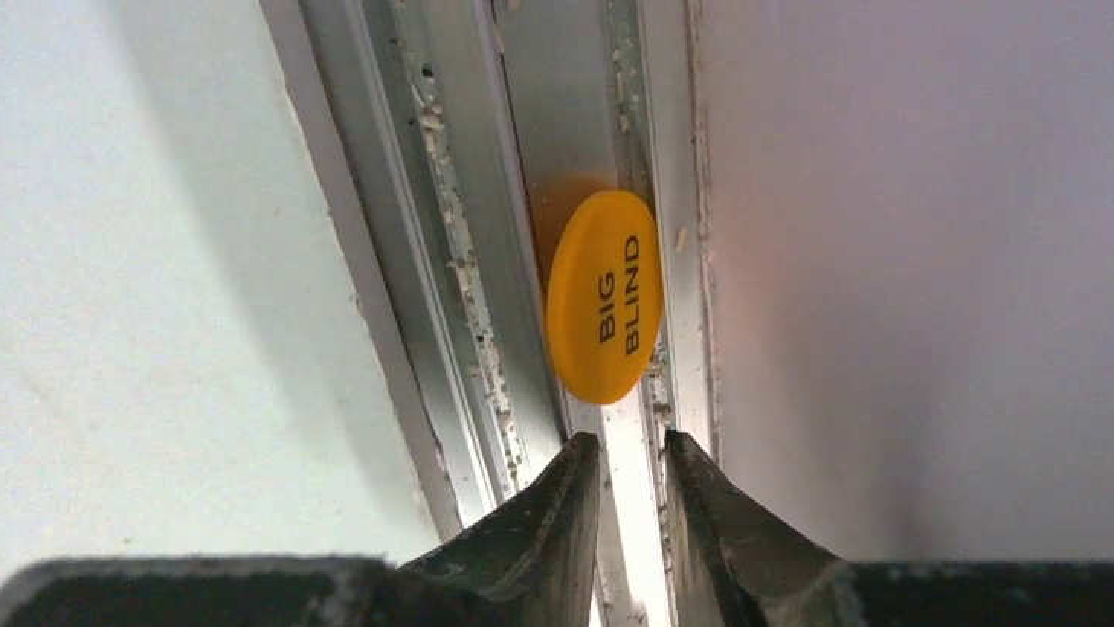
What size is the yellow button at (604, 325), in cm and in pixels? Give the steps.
Real size ≈ 4.6 cm
Opposite edges: (604, 191), (604, 403)
Size in the image = 403 - 191 = 212 px
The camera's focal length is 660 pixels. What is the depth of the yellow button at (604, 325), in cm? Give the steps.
Depth = focal length · real size / size in the image = 660 · 4.6 / 212 = 14.3 cm
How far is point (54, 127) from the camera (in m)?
0.085
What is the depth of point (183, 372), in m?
0.103
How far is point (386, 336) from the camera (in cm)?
11.2
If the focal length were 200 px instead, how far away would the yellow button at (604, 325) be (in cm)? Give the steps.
Depth = focal length · real size / size in the image = 200 · 4.6 / 212 = 4.3 cm
